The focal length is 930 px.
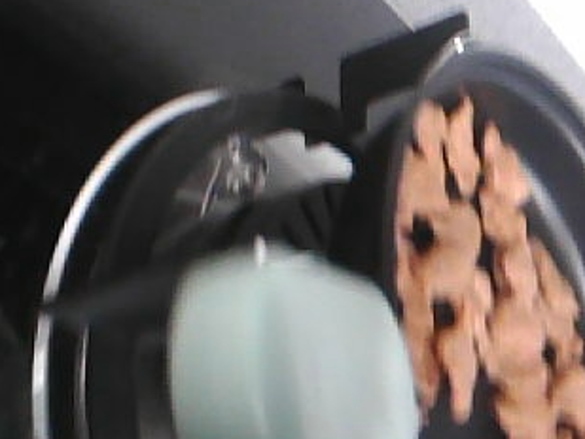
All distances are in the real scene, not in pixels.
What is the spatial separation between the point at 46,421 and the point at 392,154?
0.097m

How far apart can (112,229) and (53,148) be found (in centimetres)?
3.0

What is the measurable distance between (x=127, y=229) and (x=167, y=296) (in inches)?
1.61

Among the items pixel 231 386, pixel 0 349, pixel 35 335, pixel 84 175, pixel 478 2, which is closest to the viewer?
pixel 0 349

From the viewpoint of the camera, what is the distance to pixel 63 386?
0.706ft

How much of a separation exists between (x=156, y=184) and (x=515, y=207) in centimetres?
10.9

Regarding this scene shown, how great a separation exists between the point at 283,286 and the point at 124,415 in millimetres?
103

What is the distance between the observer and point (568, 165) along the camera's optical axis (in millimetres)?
292

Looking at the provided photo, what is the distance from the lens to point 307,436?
123mm

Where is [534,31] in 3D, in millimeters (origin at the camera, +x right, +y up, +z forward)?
(131, 102, 492)

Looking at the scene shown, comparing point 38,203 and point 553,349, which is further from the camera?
point 553,349

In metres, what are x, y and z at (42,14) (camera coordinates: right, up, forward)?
(-0.066, 0.055, 0.250)

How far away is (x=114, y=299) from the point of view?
200mm

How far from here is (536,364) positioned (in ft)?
0.836

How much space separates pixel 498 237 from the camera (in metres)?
0.263

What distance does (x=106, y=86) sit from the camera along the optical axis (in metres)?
0.261

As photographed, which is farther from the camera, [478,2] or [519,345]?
[478,2]

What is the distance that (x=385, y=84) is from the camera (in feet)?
0.964

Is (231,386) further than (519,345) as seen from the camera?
No

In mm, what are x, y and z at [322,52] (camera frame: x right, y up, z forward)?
(11, 62, 342)

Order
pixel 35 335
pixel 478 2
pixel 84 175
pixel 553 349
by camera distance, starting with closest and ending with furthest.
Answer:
pixel 35 335, pixel 84 175, pixel 553 349, pixel 478 2

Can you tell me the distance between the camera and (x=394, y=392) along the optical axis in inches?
5.52

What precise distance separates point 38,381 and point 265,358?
0.364 feet
